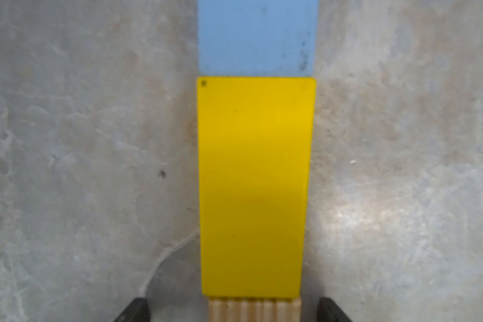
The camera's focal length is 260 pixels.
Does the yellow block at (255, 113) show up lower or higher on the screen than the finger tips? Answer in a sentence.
The yellow block at (255, 113) is higher in the picture.
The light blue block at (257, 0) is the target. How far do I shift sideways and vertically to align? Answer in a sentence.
The end effector points straight at the light blue block at (257, 0) after shifting 0.2 in right and 3.7 in up.
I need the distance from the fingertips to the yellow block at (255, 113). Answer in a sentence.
From the end effector fingertips to the yellow block at (255, 113) it is 2.7 in.
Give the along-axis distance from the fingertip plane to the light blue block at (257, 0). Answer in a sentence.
For the fingertips to be even with the light blue block at (257, 0), the arm must advance 0.3 in.
